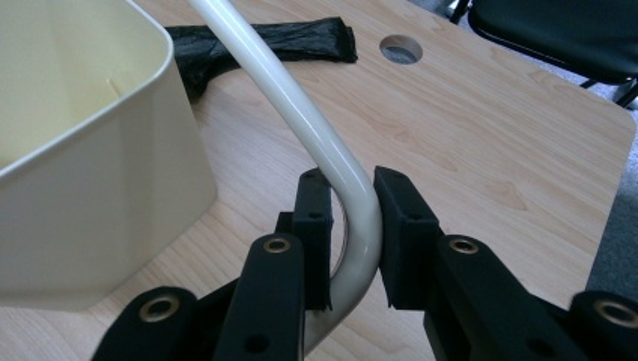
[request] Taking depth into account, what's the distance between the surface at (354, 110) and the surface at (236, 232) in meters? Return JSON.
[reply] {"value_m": 0.164}
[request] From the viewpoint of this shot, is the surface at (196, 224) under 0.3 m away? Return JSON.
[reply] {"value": true}
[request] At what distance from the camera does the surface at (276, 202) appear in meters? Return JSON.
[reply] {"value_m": 0.273}
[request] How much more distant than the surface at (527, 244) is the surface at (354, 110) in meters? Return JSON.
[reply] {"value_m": 0.056}
